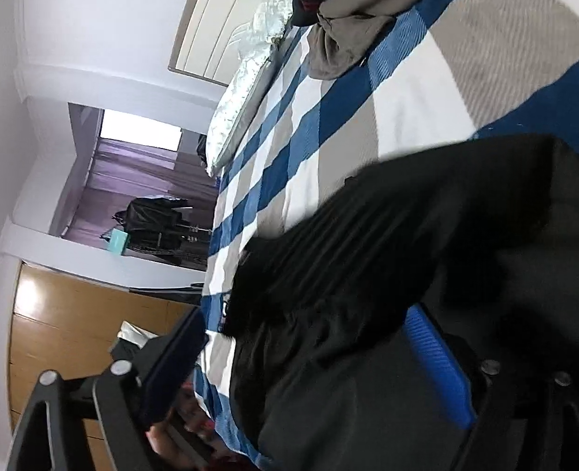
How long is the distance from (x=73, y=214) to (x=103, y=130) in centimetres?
154.1

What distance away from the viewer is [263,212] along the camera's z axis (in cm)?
78.5

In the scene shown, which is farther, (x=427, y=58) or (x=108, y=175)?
(x=108, y=175)

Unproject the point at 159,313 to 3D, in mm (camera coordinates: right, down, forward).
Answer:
(-1159, 689, 2293)

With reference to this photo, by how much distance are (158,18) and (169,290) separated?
238.2cm

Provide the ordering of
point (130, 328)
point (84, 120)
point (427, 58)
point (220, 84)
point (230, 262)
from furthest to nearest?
1. point (84, 120)
2. point (220, 84)
3. point (130, 328)
4. point (230, 262)
5. point (427, 58)

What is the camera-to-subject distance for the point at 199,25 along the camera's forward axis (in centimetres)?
147.5

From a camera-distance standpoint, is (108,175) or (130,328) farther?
(108,175)

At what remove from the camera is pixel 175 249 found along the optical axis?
121.33 inches

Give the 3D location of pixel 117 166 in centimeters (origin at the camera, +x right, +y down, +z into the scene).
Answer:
(-291.7, -113.7, 410.6)

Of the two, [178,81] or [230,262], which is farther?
[178,81]

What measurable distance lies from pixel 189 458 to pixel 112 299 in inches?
90.80

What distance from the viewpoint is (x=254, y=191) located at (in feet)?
3.048

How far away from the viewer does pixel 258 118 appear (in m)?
1.201

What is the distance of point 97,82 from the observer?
1.856 meters

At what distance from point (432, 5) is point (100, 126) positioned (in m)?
4.858

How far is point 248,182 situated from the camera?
1.032 meters

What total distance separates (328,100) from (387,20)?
8.77 inches

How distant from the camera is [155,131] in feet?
13.651

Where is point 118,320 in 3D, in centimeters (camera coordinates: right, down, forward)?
(-148.7, 73.4, 208.8)

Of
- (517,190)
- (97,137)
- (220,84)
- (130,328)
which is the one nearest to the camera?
(517,190)

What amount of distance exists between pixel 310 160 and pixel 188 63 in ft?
6.099

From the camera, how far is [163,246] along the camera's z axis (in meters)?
2.989
